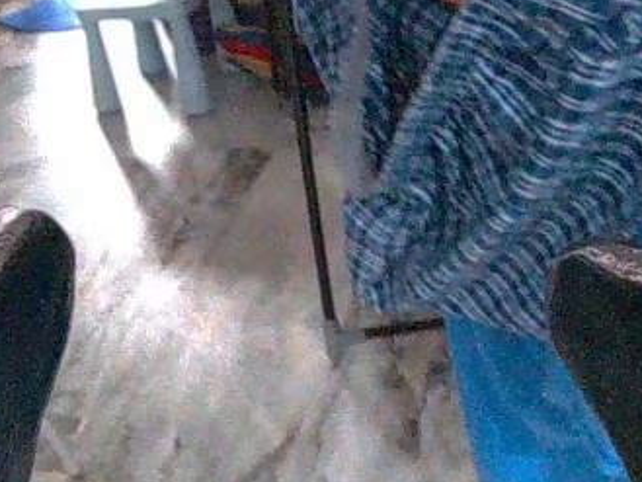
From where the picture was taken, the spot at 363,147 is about 0.585 m away.
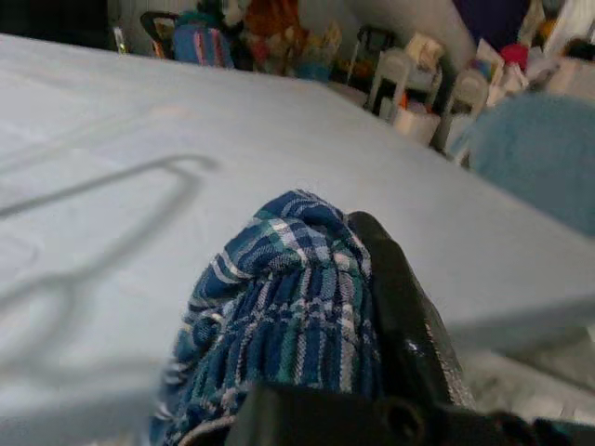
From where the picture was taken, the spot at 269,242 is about 0.082 m away.
